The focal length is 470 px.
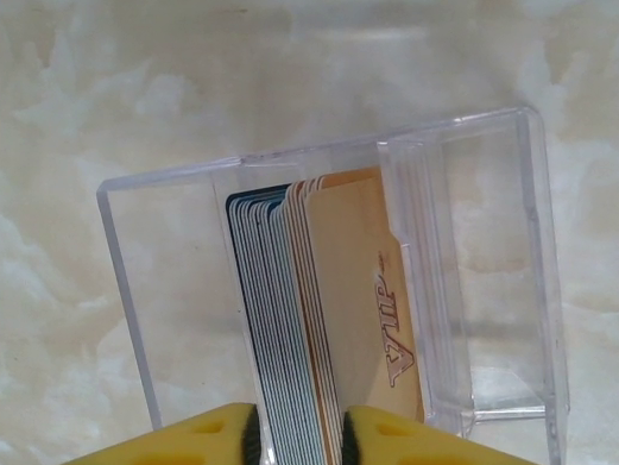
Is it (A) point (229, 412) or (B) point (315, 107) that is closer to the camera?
(A) point (229, 412)

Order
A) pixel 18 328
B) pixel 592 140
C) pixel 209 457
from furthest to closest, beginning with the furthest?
pixel 18 328
pixel 592 140
pixel 209 457

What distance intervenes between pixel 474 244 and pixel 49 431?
19.2 cm

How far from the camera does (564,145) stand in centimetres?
15.2

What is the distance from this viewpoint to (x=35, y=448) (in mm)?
197

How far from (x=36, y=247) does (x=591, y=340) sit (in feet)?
0.69

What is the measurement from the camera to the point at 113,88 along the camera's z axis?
170 millimetres

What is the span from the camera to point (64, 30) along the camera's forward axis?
0.17m

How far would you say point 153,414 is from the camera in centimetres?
18.6

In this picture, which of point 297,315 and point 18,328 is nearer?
point 297,315

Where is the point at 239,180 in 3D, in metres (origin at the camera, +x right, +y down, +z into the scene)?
(-0.025, -0.019, 0.168)

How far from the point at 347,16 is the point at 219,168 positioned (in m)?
0.07

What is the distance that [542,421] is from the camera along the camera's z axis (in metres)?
0.16

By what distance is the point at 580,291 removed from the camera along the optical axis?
15.7 centimetres

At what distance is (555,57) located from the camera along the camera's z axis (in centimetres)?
14.9

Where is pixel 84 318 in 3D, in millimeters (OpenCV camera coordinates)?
(-91, 35, 185)

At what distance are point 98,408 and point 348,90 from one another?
161mm
